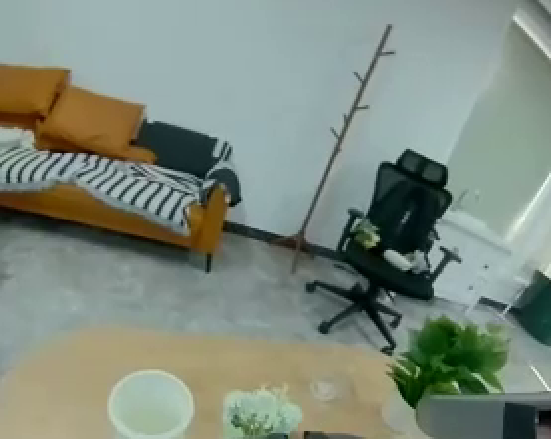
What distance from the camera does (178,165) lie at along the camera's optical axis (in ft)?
6.239

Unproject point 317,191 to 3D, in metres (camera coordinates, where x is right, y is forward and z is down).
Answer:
(0.288, 2.106, -0.197)

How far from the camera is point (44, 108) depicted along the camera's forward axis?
5.085ft

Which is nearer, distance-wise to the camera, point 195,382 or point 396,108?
point 195,382

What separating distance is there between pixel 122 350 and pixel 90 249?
1.227 meters

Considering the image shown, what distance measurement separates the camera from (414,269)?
156.3 centimetres

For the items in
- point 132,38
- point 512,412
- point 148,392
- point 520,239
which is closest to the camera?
point 512,412

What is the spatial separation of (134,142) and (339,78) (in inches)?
53.95

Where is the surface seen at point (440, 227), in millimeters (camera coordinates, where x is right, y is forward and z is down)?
(1123, 1902, 23)

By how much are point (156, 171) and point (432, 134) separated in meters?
1.973

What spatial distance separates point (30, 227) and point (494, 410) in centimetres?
206.5

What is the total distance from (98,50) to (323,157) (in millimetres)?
1637

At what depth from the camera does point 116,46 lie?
67.88 inches

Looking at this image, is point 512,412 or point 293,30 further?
point 293,30

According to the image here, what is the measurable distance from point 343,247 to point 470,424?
5.228 feet

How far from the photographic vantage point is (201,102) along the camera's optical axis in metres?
1.937

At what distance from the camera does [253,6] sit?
175.8 centimetres

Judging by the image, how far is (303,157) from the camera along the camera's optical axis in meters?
2.155

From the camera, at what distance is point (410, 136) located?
2.167 meters

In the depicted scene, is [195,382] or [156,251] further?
[156,251]

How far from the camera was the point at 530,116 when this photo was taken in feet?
7.388

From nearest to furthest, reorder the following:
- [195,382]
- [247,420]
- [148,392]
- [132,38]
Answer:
[148,392], [247,420], [195,382], [132,38]

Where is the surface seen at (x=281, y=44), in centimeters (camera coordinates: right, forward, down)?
(2.6, 186.4, -112.1)
